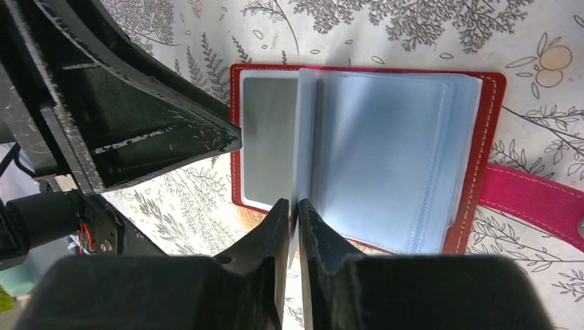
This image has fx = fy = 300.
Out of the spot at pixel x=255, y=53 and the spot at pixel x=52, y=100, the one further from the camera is the spot at pixel x=255, y=53.
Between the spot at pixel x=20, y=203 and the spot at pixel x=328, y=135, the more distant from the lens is the spot at pixel x=20, y=203.
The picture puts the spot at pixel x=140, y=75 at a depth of 14.6 cm.
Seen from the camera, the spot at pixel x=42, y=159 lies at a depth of 14.0 cm.
